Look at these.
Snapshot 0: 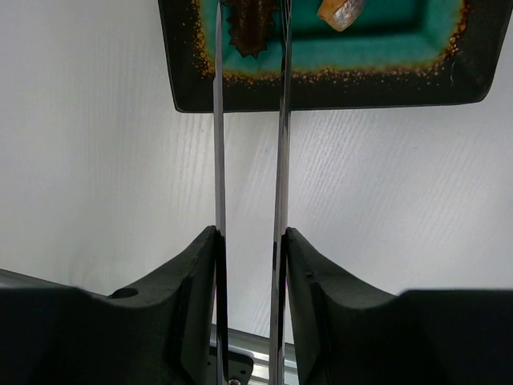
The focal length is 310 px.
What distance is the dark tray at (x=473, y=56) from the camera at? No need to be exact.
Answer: It's roughly 8 inches from the lens.
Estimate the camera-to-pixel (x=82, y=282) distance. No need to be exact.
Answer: About 13 inches.
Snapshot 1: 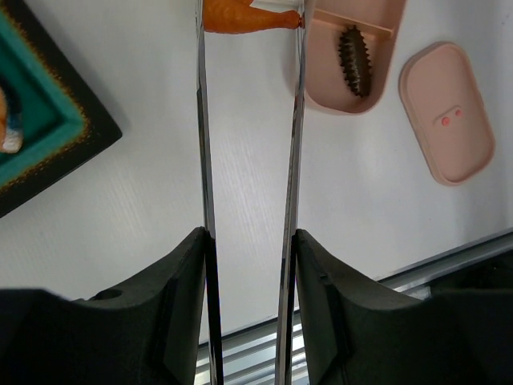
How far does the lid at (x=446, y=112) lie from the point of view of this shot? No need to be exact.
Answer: It's about 16 inches away.
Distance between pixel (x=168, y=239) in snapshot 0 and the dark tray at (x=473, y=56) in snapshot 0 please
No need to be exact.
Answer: My estimate is 11 inches.
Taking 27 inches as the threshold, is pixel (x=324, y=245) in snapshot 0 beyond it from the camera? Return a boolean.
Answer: False
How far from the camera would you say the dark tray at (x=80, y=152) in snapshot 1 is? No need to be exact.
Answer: The dark tray at (x=80, y=152) in snapshot 1 sits about 12 inches away.
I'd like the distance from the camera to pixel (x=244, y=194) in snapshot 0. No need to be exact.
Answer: 10 inches.
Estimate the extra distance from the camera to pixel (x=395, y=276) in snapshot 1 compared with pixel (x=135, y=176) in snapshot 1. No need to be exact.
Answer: The gap is 4 inches.
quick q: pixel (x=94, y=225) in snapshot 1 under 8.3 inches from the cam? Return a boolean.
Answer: False
